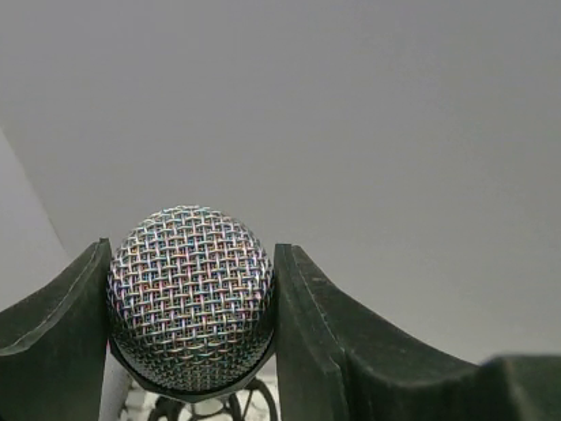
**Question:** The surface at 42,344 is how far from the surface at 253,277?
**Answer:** Around 59 millimeters

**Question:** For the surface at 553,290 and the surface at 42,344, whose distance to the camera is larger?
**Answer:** The surface at 553,290

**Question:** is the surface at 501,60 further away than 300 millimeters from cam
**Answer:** Yes

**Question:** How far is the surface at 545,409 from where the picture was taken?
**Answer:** Around 34 millimeters

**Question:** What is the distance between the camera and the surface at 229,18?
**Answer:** Around 435 millimeters

